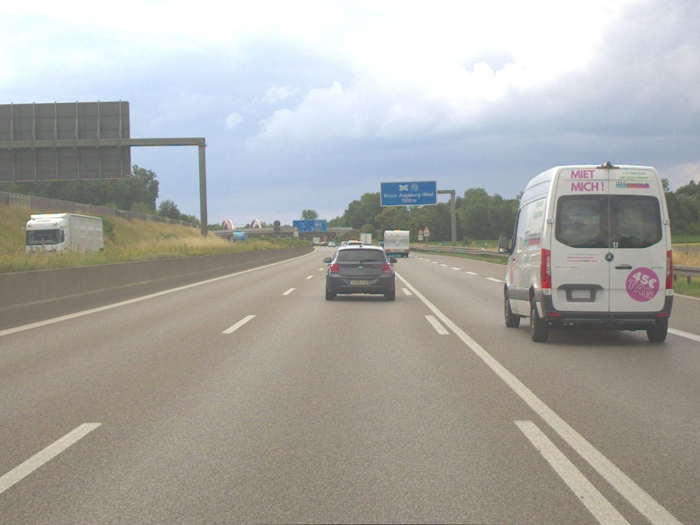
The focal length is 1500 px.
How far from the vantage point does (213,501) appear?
8695mm

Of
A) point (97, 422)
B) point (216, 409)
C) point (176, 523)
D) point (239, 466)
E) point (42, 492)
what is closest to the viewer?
point (176, 523)

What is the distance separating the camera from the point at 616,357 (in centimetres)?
1932

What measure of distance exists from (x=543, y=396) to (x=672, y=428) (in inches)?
88.0

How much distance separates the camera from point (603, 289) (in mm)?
20528

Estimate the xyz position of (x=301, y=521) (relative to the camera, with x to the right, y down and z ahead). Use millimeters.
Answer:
(-266, 1409, 8205)

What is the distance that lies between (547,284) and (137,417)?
10.8 metres

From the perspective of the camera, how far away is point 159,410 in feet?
44.3

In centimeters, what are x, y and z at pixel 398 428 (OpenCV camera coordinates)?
(39, 134, 1219)

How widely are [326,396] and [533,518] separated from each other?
20.9ft

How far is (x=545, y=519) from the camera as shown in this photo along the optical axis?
26.8ft

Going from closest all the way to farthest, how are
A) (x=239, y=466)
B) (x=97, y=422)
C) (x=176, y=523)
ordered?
(x=176, y=523) < (x=239, y=466) < (x=97, y=422)

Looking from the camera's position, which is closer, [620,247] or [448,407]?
[448,407]

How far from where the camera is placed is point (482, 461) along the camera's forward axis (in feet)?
34.0

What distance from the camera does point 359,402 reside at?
554 inches

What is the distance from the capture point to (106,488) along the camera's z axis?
9.18 meters

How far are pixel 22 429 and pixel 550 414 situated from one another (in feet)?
14.7

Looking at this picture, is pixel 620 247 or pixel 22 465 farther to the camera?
pixel 620 247

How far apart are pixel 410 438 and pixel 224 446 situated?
4.67 ft

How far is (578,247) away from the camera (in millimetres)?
20569

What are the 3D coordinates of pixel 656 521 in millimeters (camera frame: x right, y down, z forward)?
(1662, 1398, 8111)

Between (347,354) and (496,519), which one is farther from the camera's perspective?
(347,354)

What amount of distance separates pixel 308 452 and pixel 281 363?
7579 millimetres
